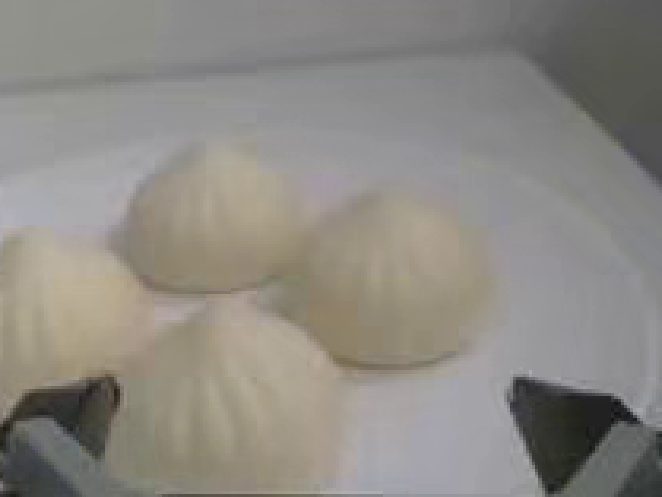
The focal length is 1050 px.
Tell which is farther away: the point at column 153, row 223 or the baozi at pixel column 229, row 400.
The point at column 153, row 223
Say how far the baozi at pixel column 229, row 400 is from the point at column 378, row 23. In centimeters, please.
43.1 cm
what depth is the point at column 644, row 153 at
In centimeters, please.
79.4 cm
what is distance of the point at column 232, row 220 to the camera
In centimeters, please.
42.9 cm
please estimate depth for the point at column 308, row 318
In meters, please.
0.394 m
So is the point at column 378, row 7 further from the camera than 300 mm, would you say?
Yes
